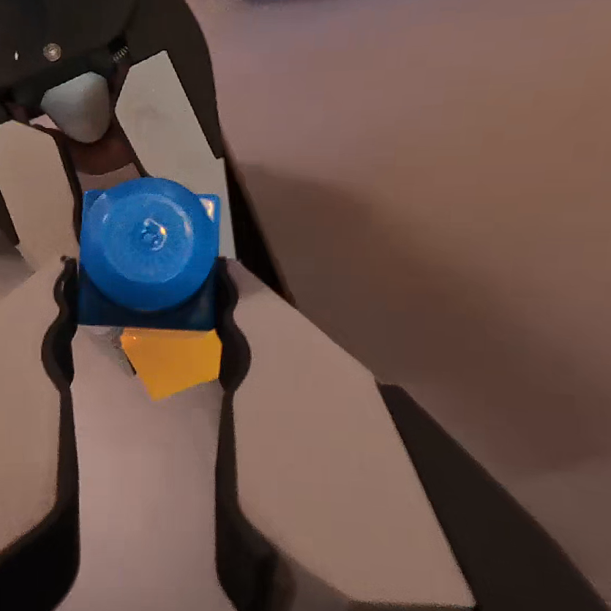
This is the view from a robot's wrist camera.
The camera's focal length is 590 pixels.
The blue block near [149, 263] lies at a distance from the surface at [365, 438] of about 5 cm.
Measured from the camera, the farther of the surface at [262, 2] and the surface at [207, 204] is the surface at [262, 2].
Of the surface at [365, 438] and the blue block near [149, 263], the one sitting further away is the blue block near [149, 263].
